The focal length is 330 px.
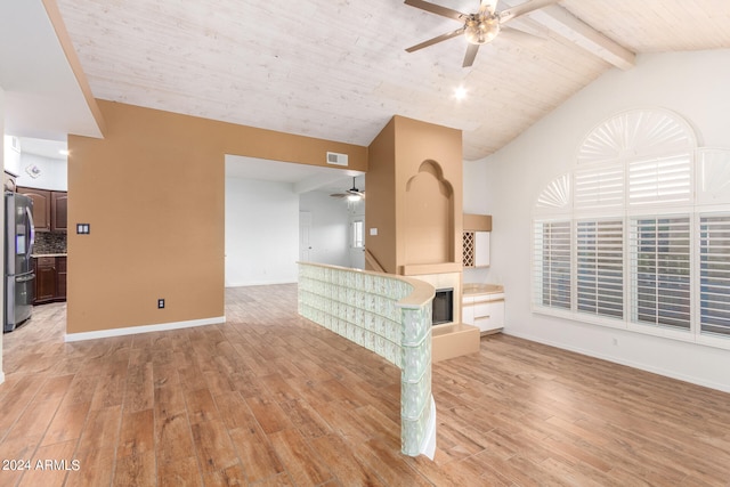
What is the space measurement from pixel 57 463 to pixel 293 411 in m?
1.37

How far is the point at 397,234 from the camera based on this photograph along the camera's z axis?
195 inches

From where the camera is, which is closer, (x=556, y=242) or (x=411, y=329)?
(x=411, y=329)

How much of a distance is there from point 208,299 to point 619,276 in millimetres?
5691

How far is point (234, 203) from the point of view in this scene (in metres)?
9.40

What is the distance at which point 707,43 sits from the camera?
3.49 metres

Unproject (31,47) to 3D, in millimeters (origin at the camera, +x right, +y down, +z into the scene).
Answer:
(-2305, -1355, 2287)

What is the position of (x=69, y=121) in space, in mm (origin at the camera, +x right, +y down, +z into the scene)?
(-3273, -1349, 3660)

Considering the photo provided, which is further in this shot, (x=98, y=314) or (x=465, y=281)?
(x=465, y=281)

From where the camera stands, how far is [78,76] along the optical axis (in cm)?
281

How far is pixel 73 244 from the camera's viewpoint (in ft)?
13.5

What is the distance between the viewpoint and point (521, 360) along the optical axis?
4301 mm

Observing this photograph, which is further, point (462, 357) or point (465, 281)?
point (465, 281)

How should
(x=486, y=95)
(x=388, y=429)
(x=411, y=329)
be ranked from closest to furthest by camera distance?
(x=411, y=329)
(x=388, y=429)
(x=486, y=95)

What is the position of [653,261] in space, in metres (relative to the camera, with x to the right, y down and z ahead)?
(3.50, 0.22, 4.02)

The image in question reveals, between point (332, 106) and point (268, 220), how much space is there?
5.93 meters

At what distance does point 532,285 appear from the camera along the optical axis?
5.37m

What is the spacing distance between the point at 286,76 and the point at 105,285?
352 centimetres

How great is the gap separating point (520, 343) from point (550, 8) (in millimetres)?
4351

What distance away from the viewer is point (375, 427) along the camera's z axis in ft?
7.66

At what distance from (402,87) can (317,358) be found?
3595 mm

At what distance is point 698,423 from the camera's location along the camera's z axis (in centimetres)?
277

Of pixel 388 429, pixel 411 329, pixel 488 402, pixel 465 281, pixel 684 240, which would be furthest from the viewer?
pixel 465 281
